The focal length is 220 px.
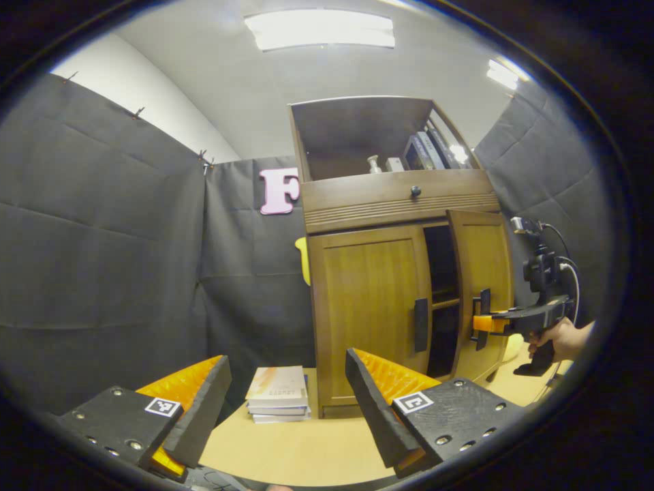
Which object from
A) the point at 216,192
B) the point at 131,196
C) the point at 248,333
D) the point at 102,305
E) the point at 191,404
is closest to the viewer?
the point at 191,404

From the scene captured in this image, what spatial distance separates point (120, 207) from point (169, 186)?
0.370 meters

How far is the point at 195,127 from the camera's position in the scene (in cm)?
162.8

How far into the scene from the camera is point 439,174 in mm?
551

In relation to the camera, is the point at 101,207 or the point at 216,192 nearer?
the point at 101,207

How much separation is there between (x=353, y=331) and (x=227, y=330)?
75.3 centimetres

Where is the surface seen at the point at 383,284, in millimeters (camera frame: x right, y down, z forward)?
(141, 106, 512)

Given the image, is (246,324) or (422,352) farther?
(246,324)

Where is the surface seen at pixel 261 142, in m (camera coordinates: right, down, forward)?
(-0.805, -1.589, 2.532)

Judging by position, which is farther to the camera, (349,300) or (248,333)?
(248,333)

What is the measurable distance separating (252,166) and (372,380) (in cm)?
147.5

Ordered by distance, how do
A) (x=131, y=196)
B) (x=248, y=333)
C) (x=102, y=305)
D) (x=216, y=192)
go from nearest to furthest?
(x=102, y=305) < (x=131, y=196) < (x=248, y=333) < (x=216, y=192)

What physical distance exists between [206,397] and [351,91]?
2.747 m

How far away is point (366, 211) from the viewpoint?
543mm

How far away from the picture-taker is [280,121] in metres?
2.232

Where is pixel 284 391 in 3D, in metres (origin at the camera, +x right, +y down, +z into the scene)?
(-0.101, 0.504, 0.514)

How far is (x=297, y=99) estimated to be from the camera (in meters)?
1.934

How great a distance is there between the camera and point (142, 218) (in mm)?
671

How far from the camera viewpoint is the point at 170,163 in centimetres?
90.4

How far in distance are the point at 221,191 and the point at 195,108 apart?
1626mm

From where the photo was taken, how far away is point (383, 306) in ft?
1.656

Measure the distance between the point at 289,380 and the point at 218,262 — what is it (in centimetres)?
74.5

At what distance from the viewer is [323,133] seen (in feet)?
2.910
